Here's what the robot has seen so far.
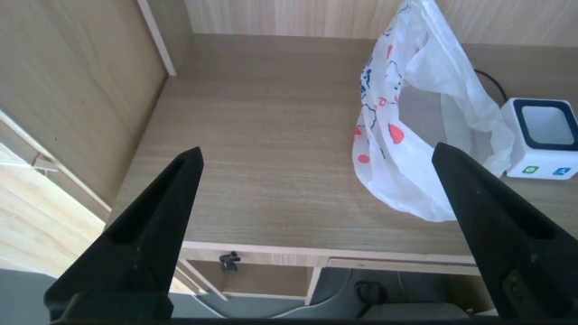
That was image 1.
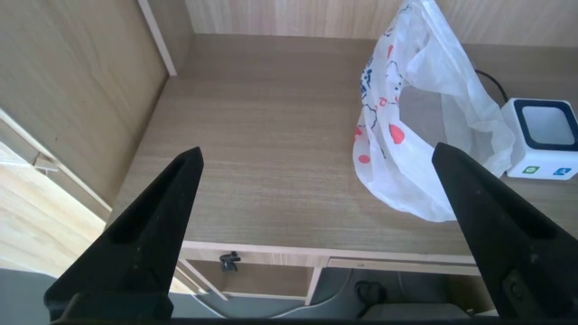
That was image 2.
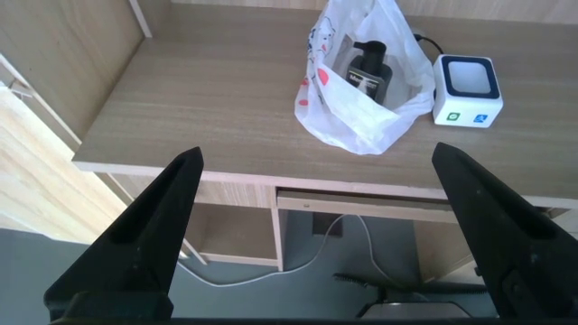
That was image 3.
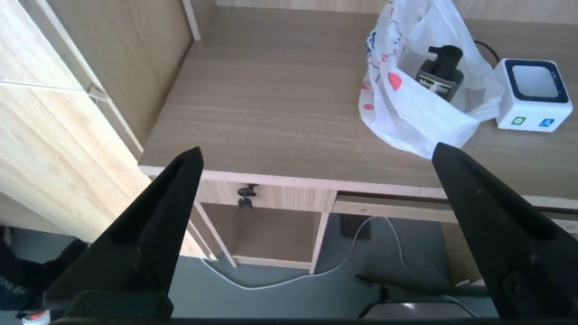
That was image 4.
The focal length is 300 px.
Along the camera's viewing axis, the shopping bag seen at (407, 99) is 42.1 centimetres out.
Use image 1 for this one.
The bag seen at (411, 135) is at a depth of 35.4 centimetres.
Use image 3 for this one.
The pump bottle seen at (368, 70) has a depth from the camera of 42.2 centimetres.
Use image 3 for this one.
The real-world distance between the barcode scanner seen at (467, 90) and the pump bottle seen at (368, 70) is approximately 17.3 centimetres.
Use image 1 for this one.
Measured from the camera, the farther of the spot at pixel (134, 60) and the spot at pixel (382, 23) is the spot at pixel (382, 23).
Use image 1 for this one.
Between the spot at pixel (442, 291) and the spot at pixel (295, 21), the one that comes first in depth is the spot at pixel (295, 21).
